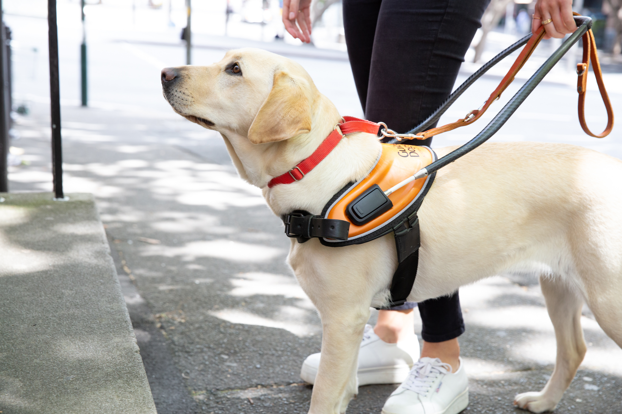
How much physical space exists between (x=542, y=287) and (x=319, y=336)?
1.13 metres

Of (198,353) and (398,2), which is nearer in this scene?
(398,2)

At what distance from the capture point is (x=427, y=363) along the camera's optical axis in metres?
2.43

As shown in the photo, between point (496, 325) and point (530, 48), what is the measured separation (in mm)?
1684

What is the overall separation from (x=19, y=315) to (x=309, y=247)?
1.15m

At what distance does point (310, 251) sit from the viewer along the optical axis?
1912 mm

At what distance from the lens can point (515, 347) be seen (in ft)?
9.73

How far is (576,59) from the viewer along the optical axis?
2334cm

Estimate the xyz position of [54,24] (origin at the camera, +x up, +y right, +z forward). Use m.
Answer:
(0.96, -1.35, 2.99)

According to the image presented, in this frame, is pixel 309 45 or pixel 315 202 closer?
pixel 315 202

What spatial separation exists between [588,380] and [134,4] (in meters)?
47.9

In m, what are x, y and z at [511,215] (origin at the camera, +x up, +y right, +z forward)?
(-0.03, 0.69, 1.96)

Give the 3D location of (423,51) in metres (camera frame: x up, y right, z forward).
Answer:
(0.59, 0.42, 2.15)

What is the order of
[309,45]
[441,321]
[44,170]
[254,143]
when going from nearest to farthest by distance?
[254,143] → [441,321] → [44,170] → [309,45]

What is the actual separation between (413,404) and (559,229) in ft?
3.00

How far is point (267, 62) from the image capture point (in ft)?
6.52

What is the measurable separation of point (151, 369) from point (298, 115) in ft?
4.68

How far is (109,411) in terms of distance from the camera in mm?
1703

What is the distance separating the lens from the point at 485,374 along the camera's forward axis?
8.87 feet

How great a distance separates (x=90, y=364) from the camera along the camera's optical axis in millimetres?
1899

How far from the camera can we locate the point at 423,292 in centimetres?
206

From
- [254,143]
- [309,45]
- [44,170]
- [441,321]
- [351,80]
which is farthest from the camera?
[309,45]

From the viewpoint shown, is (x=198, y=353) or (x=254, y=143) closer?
(x=254, y=143)
